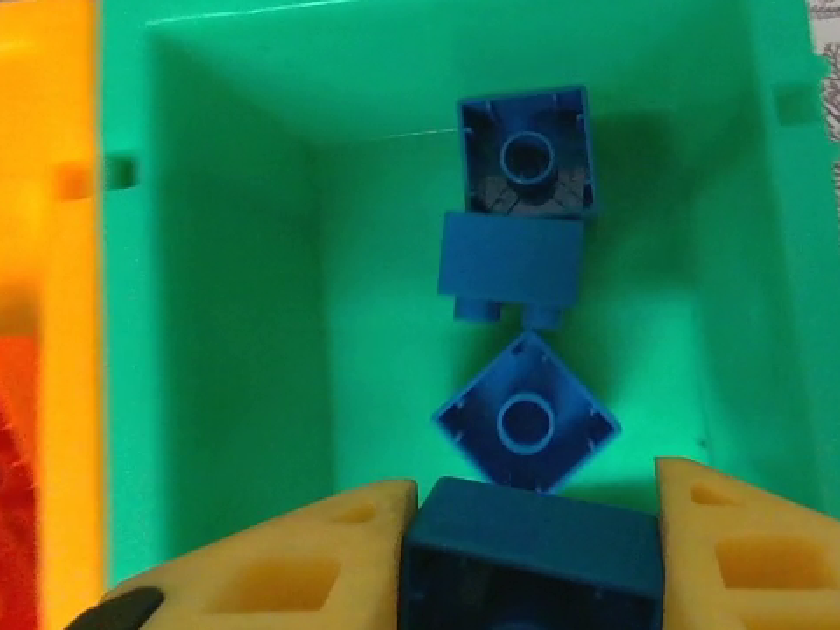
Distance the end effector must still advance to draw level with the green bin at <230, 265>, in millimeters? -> 53 millimeters
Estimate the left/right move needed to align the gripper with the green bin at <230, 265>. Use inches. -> left: 2.3 inches
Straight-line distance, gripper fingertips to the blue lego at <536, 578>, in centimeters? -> 2.0 centimeters
